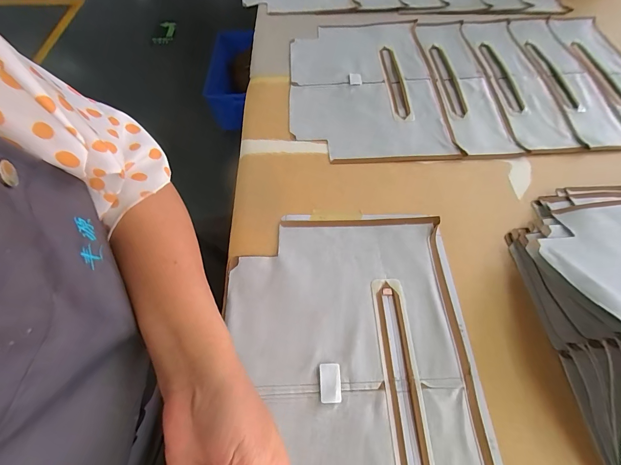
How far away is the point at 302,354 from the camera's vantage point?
0.302 metres

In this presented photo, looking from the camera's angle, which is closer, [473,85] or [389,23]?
[473,85]

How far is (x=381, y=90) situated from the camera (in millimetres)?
503

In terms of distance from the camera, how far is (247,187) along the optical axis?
408mm

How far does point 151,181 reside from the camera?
289mm

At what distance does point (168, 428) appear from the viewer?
8.23 inches

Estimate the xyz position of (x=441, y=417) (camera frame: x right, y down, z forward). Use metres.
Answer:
(0.117, 0.165, 0.275)

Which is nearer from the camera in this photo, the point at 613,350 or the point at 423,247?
the point at 613,350

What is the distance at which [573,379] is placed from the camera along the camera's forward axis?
29.1 centimetres

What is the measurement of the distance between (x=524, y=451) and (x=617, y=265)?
200 mm

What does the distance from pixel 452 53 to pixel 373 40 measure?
146mm

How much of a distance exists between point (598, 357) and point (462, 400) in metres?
0.130

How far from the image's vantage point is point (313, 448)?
267mm

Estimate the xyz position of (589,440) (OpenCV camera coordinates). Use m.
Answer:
(0.242, 0.180, 0.267)

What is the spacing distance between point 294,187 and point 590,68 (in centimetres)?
55.4

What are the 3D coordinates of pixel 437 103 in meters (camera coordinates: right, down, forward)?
(0.199, -0.202, 0.482)

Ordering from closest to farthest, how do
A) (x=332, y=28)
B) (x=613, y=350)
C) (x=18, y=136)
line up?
1. (x=18, y=136)
2. (x=613, y=350)
3. (x=332, y=28)

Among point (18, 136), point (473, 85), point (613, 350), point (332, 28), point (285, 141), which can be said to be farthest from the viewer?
point (332, 28)

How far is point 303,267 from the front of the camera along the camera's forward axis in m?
0.349

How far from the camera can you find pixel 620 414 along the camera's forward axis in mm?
251

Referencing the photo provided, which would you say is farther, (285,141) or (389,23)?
(389,23)

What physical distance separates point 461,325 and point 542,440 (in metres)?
0.111

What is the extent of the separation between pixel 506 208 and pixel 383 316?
0.715 feet
